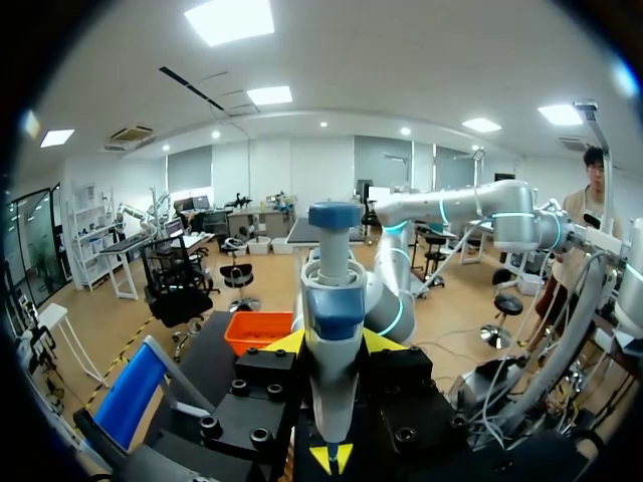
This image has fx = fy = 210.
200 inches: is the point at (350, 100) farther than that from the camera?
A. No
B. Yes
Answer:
A
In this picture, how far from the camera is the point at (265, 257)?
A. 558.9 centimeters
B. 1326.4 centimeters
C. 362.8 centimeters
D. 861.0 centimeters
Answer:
C
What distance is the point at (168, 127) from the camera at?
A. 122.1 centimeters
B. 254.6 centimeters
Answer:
B
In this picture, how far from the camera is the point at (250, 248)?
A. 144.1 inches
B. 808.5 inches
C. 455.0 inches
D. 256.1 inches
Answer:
A
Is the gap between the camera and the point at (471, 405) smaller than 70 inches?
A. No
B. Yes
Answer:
B
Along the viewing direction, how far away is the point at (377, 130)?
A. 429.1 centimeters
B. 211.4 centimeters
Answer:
A
